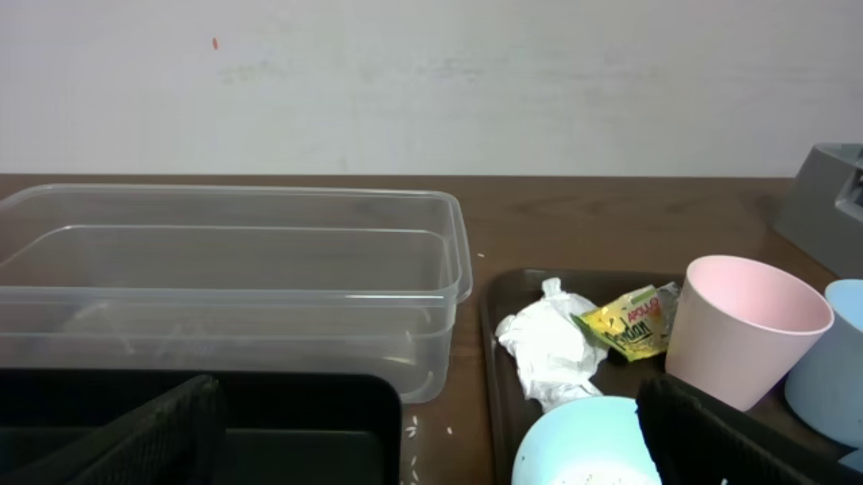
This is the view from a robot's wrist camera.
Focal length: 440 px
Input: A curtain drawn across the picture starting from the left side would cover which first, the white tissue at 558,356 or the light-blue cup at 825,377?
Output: The white tissue
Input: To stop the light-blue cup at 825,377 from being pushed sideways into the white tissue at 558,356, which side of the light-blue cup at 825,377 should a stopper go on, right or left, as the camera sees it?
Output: Left
